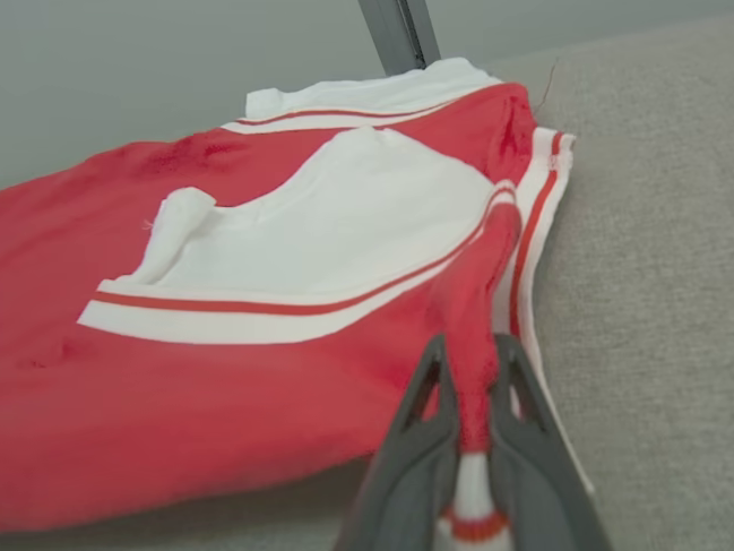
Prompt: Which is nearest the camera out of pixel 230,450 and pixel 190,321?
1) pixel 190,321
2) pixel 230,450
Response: 2)

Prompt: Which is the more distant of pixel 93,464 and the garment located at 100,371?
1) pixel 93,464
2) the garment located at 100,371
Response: 2)

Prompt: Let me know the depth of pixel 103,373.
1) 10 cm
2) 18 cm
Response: 2)

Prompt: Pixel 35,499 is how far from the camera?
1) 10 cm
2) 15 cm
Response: 2)

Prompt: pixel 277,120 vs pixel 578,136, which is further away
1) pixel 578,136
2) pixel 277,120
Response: 2)

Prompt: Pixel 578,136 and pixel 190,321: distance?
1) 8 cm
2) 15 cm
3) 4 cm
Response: 2)

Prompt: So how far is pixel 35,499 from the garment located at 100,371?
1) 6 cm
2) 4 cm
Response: 2)

